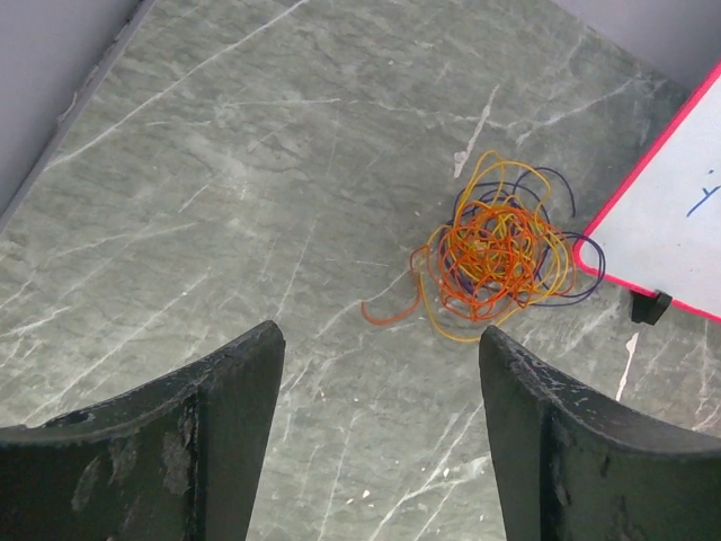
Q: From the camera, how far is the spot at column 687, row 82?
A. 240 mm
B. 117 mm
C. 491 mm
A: C
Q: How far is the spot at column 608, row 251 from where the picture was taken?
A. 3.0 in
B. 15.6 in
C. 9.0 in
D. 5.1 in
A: B
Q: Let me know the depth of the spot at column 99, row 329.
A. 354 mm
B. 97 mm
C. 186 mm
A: A
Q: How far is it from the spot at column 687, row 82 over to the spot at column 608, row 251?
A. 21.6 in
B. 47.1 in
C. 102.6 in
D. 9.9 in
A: D
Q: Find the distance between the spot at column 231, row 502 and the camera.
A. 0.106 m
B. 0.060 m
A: A
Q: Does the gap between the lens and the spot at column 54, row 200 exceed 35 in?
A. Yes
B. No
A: B
